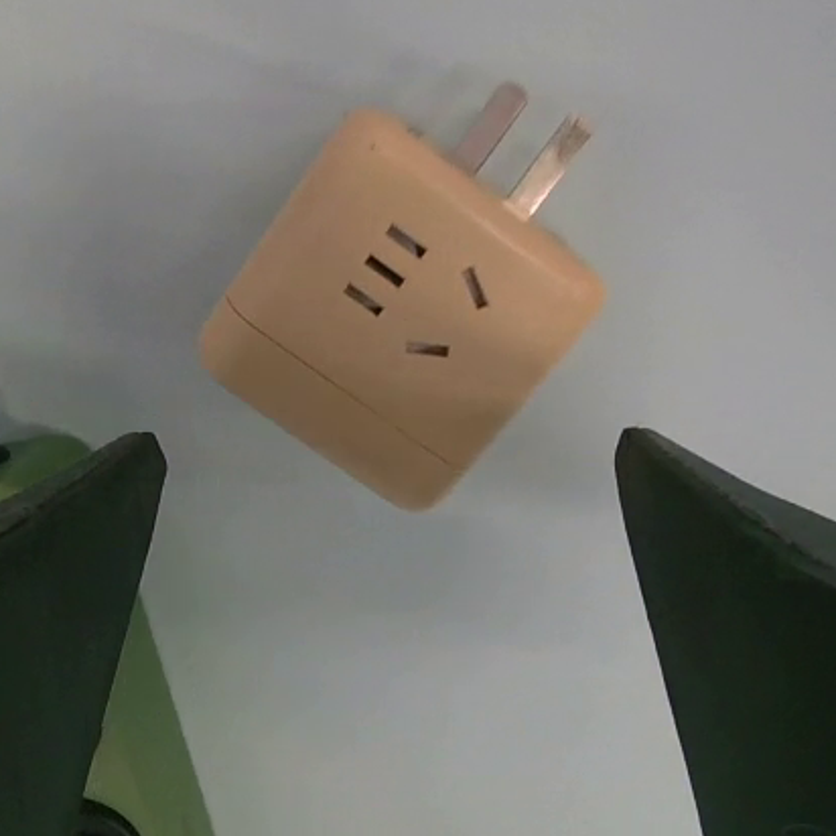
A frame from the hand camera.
Prompt: If the image were rotated by 180 degrees, would the beige cube plug adapter lie to the left or right of the green power strip?
Response: Left

Prompt: To bring the green power strip toward the beige cube plug adapter, should the gripper drag it leftward in the image?
Response: No

